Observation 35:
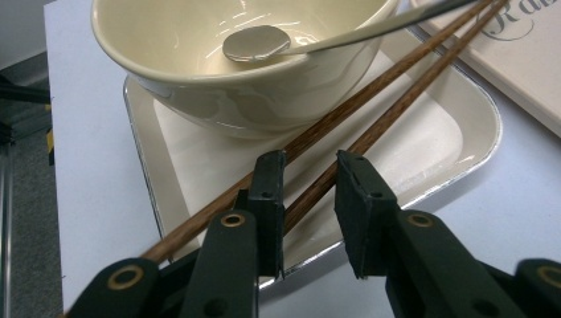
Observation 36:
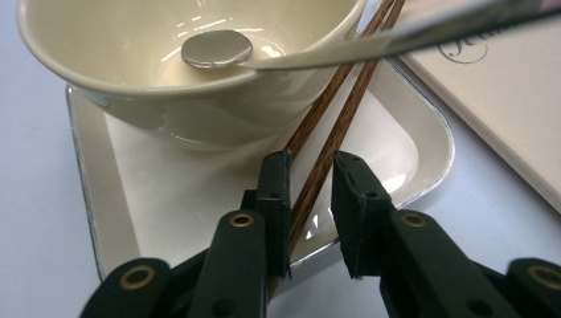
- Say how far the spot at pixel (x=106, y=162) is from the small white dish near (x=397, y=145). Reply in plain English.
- approx 13.7 cm
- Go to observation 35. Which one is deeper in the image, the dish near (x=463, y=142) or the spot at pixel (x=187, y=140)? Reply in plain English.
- The spot at pixel (x=187, y=140), I'd say.
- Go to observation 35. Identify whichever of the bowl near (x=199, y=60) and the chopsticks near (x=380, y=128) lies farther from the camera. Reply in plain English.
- The bowl.
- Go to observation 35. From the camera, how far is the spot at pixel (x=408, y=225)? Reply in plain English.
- I'd say 6.4 cm.
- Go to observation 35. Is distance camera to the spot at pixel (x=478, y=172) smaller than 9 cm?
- no
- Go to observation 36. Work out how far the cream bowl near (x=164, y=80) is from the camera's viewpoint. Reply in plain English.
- 14.9 cm from the camera.
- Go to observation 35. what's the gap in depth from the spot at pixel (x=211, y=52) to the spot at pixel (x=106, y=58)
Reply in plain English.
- It's 3.9 cm farther away.
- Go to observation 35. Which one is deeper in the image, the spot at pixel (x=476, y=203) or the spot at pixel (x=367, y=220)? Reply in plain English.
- Probably the spot at pixel (x=476, y=203).
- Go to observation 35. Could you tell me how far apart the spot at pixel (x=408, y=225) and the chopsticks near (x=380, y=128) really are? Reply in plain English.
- About 7.5 cm.
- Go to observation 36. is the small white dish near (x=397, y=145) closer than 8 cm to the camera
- no
